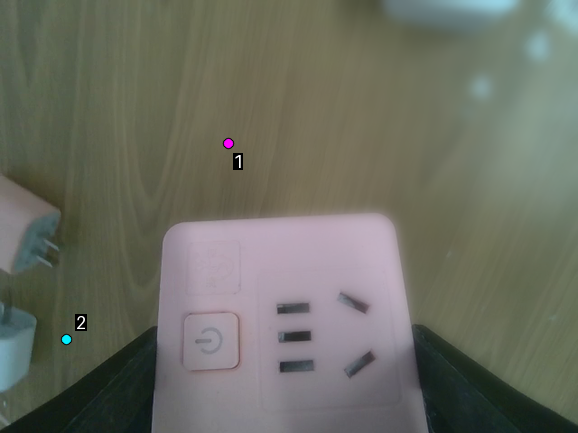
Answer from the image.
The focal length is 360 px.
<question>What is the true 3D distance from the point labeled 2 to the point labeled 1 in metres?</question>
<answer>0.177 m</answer>
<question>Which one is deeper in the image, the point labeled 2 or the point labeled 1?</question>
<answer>the point labeled 2</answer>
